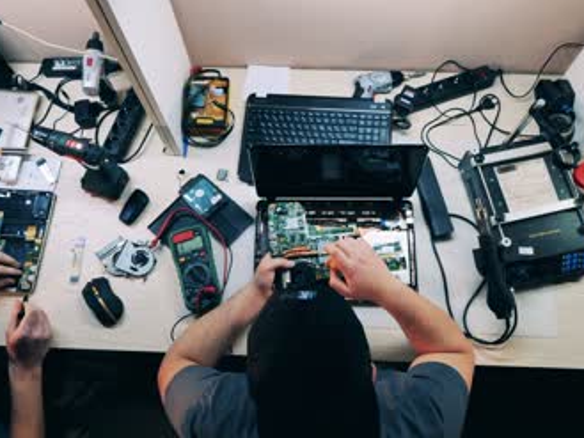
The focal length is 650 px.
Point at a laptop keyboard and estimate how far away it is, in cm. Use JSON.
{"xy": [315, 126], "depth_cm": 162.2}
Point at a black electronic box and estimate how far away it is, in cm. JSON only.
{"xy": [531, 213], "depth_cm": 150.9}
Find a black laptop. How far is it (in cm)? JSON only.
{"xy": [338, 201], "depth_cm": 154.8}
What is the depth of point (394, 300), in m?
1.390
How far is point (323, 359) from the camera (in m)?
1.026
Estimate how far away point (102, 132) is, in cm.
165.9
